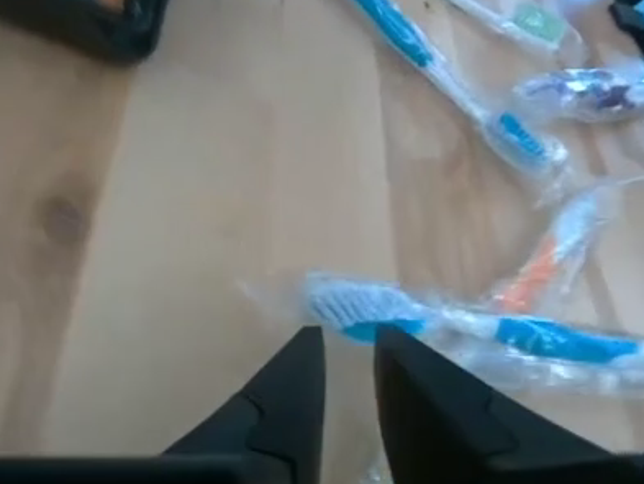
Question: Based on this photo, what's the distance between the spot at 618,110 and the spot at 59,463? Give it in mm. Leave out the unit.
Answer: 314

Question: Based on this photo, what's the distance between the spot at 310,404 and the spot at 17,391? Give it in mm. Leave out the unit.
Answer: 64

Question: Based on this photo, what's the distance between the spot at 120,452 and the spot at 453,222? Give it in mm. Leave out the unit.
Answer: 130

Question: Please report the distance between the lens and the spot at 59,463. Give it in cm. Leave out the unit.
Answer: 3.4

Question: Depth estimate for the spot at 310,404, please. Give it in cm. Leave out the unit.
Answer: 7.2

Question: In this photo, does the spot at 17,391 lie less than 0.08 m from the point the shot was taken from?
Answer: No.

